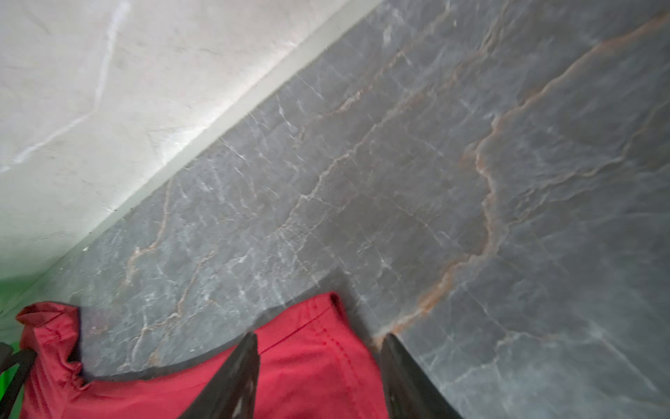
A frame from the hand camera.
The point at (191, 368) farther than the point at (593, 345) by?
1: 2.1 cm 2: 8.9 cm 3: 4.4 cm
-> 2
Range to the point at (556, 320)?
1: 9.1 cm 2: 6.3 cm 3: 13.3 cm
-> 1
If you measured straight from the point at (191, 368) to the point at (139, 303) with a ruler, what would you get?
1: 8.5 cm 2: 12.6 cm 3: 18.5 cm
-> 1
